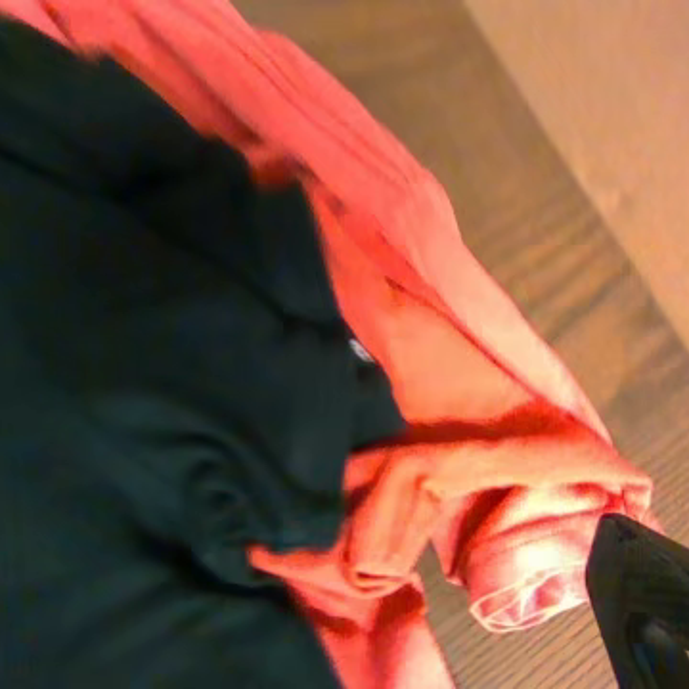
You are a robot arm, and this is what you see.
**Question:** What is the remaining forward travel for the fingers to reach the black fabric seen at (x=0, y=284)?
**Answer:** 4.8 inches.

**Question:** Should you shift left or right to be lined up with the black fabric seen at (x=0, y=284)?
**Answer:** Left.

